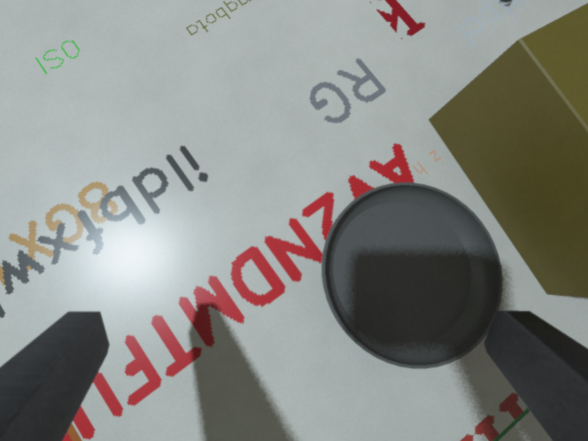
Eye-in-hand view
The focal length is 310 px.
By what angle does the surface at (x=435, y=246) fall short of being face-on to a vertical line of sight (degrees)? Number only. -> 0
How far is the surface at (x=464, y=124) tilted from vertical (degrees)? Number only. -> 0
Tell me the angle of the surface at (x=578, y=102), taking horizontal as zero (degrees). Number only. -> 0
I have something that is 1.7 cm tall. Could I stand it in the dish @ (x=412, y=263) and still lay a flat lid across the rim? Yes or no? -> No
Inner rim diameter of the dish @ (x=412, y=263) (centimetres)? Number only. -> 6.9
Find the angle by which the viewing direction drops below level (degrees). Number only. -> 79
